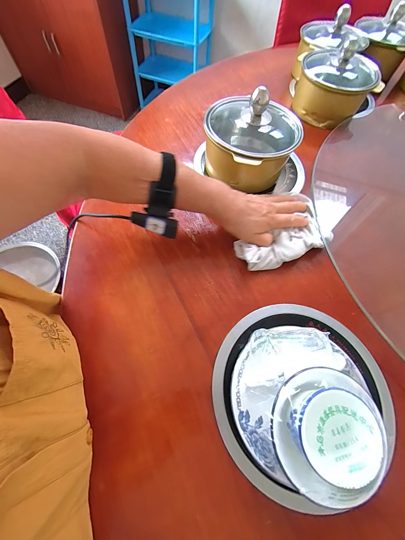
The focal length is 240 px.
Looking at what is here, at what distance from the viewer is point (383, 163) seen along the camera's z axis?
813 mm

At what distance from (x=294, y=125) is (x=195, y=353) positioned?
0.394 meters

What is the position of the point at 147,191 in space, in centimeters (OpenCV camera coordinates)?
(-7.1, -10.1, 30.4)

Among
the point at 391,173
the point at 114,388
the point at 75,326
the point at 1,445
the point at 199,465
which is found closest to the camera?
the point at 1,445

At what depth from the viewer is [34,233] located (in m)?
1.241

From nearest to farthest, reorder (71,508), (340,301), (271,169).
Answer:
(71,508), (340,301), (271,169)

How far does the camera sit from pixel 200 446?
0.258m

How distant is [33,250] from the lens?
1.108 metres

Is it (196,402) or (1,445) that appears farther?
(196,402)

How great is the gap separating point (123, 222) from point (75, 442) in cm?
29.3

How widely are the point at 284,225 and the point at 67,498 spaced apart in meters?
0.392

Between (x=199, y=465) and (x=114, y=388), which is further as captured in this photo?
(x=114, y=388)

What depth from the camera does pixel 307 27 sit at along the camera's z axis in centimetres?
60.3

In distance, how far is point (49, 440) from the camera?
7.49 inches

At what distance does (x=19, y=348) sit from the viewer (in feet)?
0.597

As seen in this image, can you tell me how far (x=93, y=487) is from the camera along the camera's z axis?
0.239 meters

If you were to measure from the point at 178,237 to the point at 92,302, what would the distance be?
161 mm

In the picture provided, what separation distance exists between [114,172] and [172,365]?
24.5 cm

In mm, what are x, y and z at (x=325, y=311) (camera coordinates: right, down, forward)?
(178, 59, 341)

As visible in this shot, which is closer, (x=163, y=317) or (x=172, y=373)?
(x=172, y=373)

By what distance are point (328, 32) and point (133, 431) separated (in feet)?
3.024

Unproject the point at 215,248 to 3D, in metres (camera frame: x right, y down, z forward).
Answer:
(0.021, -0.035, 0.381)

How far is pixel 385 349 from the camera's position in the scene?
0.319m
